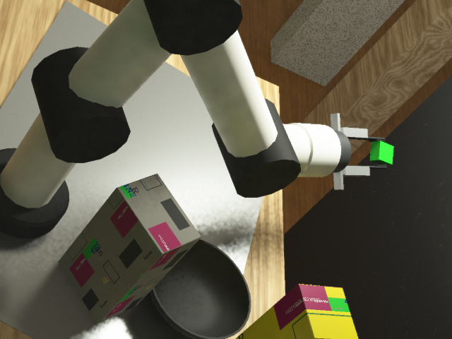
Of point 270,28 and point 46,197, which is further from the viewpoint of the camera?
point 270,28

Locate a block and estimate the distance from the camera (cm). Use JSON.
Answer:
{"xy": [381, 153], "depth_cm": 146.0}

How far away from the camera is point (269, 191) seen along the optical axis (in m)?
1.289

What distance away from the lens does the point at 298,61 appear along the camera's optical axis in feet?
10.994

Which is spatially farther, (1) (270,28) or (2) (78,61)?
(1) (270,28)

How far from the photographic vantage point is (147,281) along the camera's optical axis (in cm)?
115.5

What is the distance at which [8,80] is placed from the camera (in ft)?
4.438

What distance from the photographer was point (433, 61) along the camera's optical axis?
284.0 cm

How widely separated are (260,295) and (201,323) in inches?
4.98

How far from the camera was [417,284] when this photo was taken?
154.2 centimetres

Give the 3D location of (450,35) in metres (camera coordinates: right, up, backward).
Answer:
(0.638, 0.381, -2.766)

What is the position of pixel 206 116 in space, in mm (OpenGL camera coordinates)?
(-30, 83, -1527)

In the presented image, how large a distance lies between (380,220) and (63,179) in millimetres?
708

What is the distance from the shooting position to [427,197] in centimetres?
160.0

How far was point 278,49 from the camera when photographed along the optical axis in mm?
3334

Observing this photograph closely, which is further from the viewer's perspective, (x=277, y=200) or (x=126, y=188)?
(x=277, y=200)

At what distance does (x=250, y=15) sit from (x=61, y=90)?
8.028 feet
